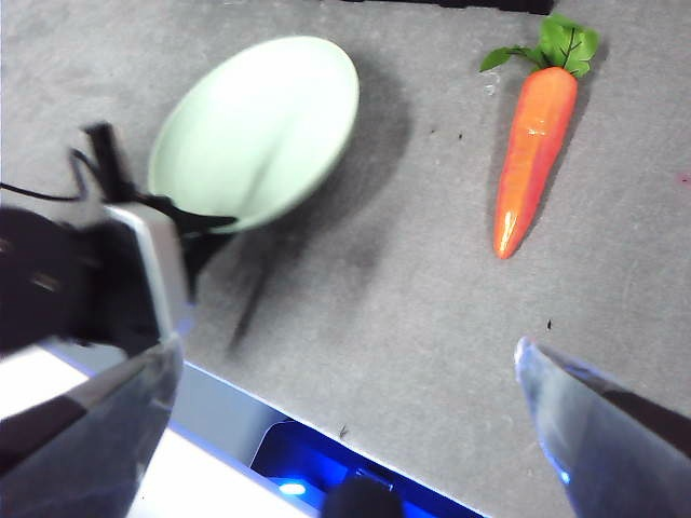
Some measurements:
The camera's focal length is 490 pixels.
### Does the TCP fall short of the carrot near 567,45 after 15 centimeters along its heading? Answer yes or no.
yes

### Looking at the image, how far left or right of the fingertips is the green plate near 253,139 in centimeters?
8.9 centimeters to the left

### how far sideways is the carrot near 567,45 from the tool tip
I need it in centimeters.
15.6 centimeters to the right

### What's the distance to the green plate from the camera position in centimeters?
43.3 centimeters

